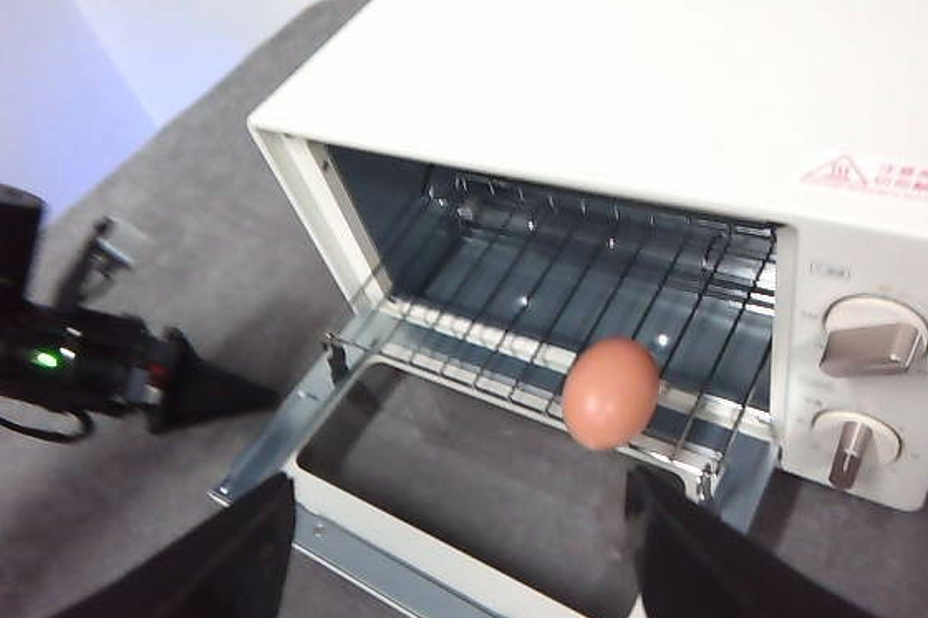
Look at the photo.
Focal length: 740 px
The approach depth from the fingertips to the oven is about 22.2 cm.
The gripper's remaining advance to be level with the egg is 23.1 cm.
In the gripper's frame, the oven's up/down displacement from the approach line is 1.1 cm up.
